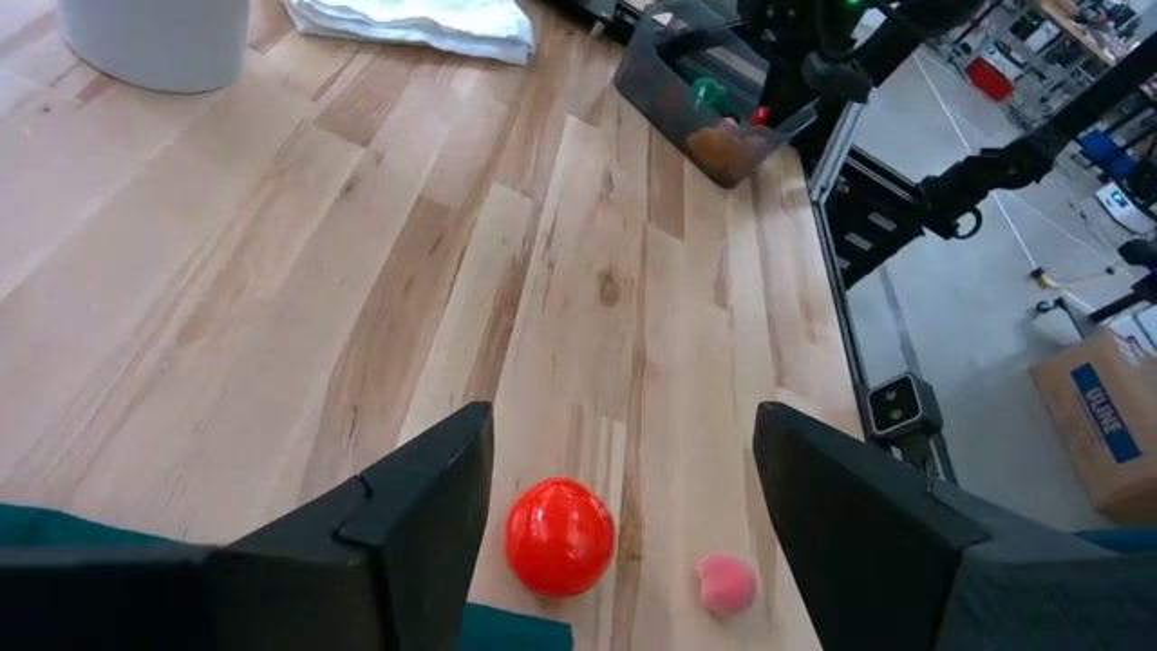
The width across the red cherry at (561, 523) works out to 53 millimeters.
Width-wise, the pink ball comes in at 32 millimeters.
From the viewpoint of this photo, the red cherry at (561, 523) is 286 millimeters away.
